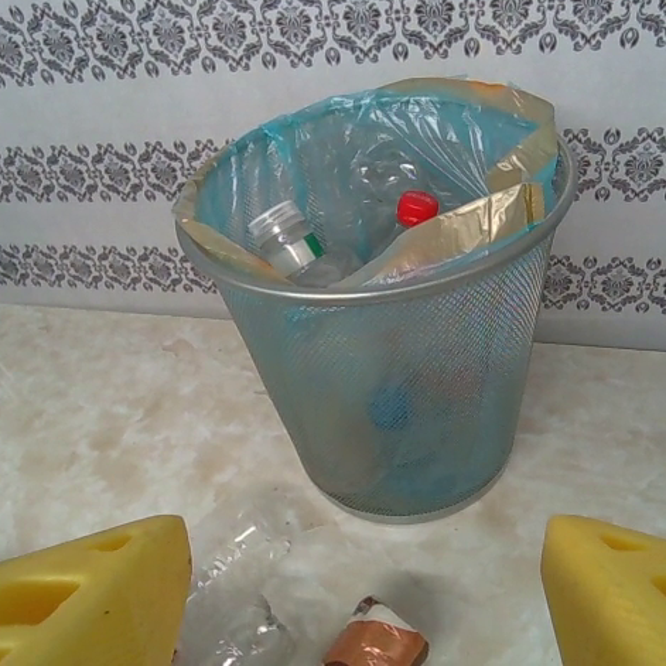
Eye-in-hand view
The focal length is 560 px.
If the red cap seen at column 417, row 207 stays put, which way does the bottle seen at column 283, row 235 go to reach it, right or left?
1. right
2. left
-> 1
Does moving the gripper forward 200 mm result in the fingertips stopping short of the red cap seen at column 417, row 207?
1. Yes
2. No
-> 1
